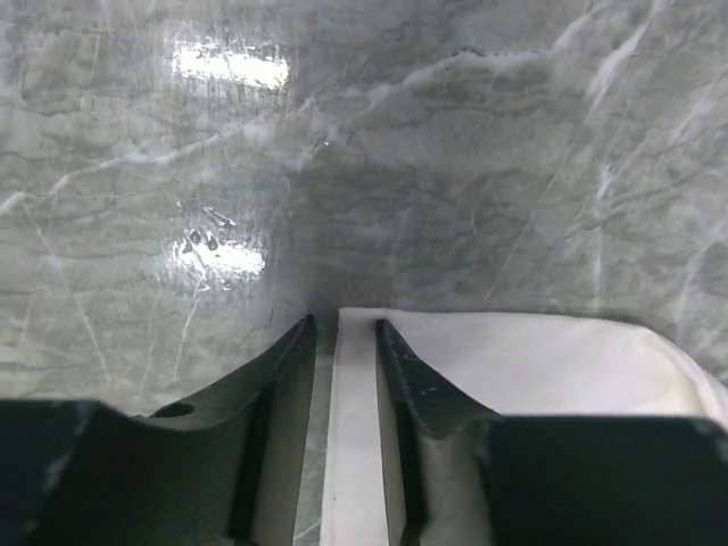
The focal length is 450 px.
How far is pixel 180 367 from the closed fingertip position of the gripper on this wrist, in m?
0.061

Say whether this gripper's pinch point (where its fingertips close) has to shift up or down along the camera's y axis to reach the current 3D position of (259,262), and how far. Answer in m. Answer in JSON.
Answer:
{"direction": "up", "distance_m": 0.022}

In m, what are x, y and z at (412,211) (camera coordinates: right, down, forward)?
(0.015, -0.020, 0.138)

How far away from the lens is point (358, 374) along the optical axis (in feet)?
0.529

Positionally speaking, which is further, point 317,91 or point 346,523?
point 346,523

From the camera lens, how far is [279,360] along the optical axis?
104 mm

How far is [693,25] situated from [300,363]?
0.461 ft

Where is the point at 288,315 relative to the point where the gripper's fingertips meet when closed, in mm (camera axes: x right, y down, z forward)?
(-19, -4, 1)

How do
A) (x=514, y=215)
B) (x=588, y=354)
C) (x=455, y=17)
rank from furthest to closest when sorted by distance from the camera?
1. (x=588, y=354)
2. (x=514, y=215)
3. (x=455, y=17)

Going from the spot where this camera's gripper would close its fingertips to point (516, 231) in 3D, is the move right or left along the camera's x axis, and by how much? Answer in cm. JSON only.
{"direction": "right", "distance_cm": 5.5}

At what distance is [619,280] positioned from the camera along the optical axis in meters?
0.152

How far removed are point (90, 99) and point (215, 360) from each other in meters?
0.088

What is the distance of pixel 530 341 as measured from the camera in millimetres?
159

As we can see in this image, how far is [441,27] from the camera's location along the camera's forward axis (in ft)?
0.385

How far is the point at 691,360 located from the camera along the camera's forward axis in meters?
0.163

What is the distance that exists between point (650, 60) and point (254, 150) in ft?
0.375

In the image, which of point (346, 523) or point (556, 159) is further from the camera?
point (346, 523)

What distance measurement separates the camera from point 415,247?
0.468ft

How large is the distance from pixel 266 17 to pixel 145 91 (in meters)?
0.039

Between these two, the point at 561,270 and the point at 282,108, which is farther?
the point at 561,270

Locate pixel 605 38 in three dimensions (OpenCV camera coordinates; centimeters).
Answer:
(6.7, -6.5, 12.0)

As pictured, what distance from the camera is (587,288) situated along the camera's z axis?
15.2cm

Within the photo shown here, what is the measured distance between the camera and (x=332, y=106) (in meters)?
0.124

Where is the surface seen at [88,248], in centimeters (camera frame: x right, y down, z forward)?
(-8.5, -0.8, 13.7)

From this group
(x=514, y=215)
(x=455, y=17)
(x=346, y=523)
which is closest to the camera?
(x=455, y=17)

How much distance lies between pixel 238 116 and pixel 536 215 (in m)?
0.095

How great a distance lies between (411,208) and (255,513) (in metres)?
0.094
